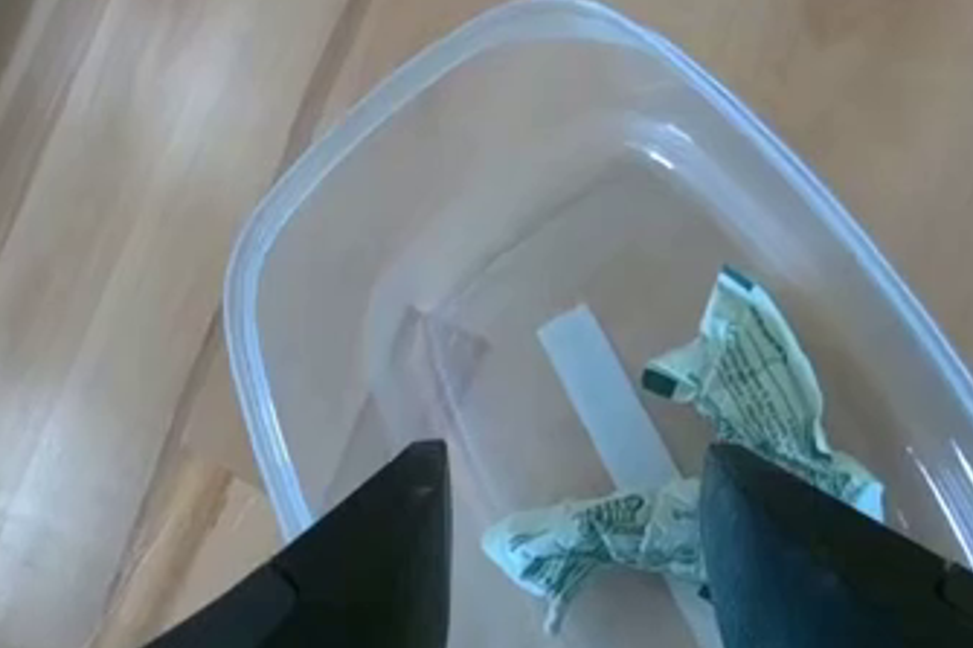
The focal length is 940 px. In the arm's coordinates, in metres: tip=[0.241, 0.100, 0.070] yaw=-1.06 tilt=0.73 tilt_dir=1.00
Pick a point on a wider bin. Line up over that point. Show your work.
Wider bin: pixel (553, 175)
Where the gripper would land: (681, 516)
Error right in the picture ~ -0.023 m
Error up in the picture ~ 0.069 m
Picture right, in the arm's axes = (cos(yaw), sin(yaw)) = (cos(-1.06), sin(-1.06)) = (0.489, -0.872)
Picture up, in the arm's axes = (-sin(yaw), cos(yaw)) = (0.872, 0.489)
Move = error right * picture right + error up * picture up = -0.023 * (0.489, -0.872) + 0.069 * (0.872, 0.489) = (0.049, 0.054) m
Target = tip + move = (0.241, 0.100) + (0.049, 0.054) = (0.290, 0.154) m
Length of the move = sqrt(0.049**2 + 0.054**2) = 0.073 m
Lined up before the move (within 0.02 m)? 0.073 >= 0.02, so no
